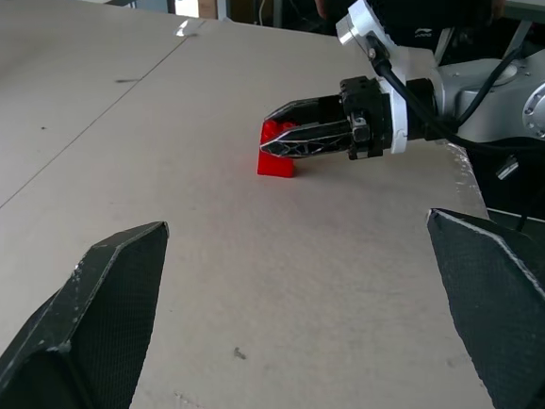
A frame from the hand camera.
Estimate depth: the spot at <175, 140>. 0.374 m
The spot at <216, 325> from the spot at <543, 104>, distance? 0.271 m
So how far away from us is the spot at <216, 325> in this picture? 0.225 m
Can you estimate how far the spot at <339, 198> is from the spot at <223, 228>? 0.104 m
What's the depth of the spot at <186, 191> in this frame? 0.317 m
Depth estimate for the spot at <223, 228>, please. 0.286 m
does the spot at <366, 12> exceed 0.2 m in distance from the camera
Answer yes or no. yes
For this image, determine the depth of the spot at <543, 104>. 0.265 m
